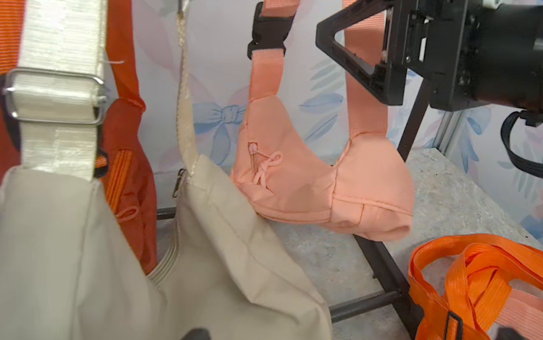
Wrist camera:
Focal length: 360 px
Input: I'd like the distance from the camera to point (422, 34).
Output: Estimated at 0.179 m.
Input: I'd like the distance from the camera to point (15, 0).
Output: Estimated at 0.205 m.
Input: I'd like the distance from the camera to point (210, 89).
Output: Estimated at 0.565 m.
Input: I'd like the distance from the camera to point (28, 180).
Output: Estimated at 0.202 m.
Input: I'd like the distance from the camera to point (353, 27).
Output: Estimated at 0.223 m.
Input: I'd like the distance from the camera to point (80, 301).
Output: Estimated at 0.194 m.
